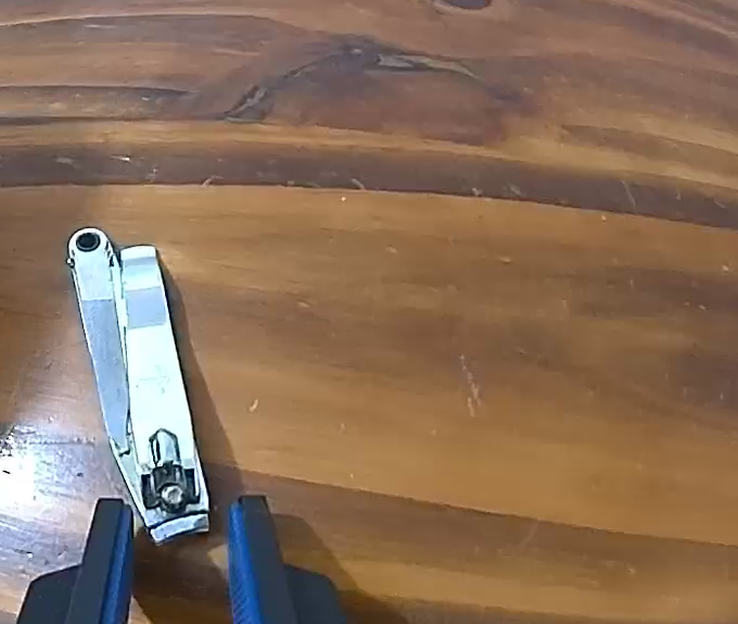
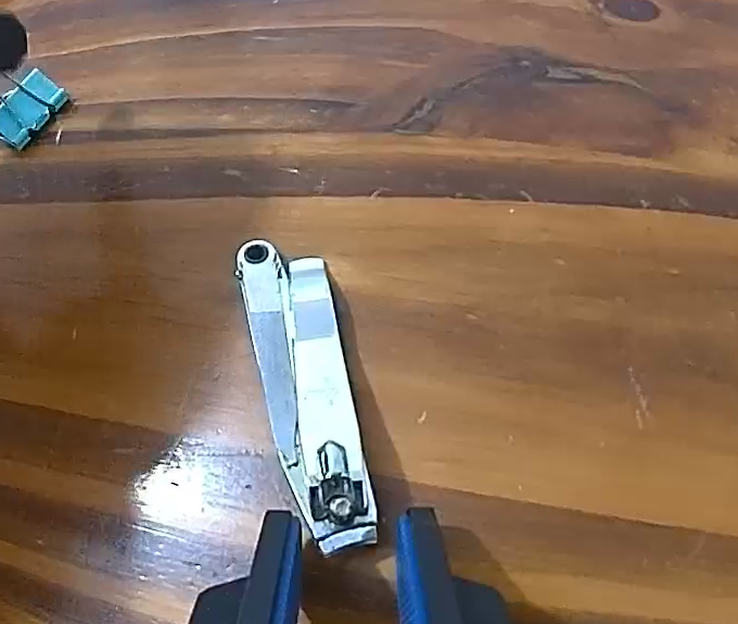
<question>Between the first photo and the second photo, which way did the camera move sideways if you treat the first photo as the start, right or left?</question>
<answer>Left</answer>
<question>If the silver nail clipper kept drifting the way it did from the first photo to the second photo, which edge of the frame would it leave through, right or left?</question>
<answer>Right</answer>
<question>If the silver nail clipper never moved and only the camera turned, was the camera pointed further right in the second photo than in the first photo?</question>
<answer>No</answer>
